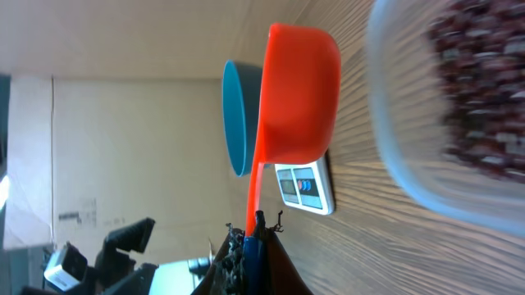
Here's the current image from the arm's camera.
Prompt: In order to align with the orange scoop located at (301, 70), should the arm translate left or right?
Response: I'm going with right.

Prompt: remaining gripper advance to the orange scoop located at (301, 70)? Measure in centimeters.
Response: Something like 3.1 cm.

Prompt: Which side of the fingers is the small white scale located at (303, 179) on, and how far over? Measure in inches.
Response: For the small white scale located at (303, 179): 2.3 in right.

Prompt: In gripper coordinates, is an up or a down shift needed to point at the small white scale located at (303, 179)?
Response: In the gripper's frame, pointing straight at the small white scale located at (303, 179) requires the gripper to move down.

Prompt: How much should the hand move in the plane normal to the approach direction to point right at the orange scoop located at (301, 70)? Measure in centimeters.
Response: To line the gripper up with the orange scoop located at (301, 70) in its own frame, it should move 1.5 cm right and 5.6 cm up.

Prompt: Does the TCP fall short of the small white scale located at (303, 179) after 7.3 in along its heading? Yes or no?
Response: yes

